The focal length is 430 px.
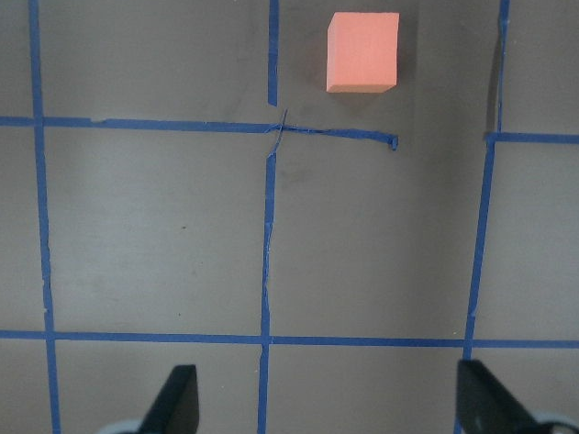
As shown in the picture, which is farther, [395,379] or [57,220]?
[395,379]

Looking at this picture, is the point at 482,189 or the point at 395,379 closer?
the point at 482,189

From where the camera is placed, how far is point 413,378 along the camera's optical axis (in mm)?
518

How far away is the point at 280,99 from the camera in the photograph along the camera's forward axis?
1.490 ft

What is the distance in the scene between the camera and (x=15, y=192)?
0.47m

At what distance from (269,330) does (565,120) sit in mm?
406

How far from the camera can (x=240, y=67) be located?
1.467 ft

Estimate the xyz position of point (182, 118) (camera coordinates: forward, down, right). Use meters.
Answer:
(0.456, -0.105, -0.114)

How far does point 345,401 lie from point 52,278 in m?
0.38

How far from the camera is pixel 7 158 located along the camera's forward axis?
0.46 m

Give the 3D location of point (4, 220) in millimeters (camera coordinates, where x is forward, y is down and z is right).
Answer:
(474, 4, -317)

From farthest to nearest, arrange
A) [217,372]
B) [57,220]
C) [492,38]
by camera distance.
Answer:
[217,372]
[57,220]
[492,38]

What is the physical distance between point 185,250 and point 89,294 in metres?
0.12

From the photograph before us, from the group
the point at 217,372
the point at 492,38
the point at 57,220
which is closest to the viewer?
the point at 492,38

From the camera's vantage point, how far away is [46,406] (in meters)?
0.52

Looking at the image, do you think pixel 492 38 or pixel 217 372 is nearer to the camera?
pixel 492 38

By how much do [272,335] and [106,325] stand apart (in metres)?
0.19

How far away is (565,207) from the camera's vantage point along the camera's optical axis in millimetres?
481

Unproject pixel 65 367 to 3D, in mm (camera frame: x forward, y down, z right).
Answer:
(507, 180, -267)

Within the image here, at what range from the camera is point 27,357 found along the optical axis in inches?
19.86

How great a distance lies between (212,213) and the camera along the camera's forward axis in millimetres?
476

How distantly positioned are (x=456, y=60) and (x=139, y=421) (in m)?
0.56

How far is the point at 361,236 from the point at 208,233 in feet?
0.57
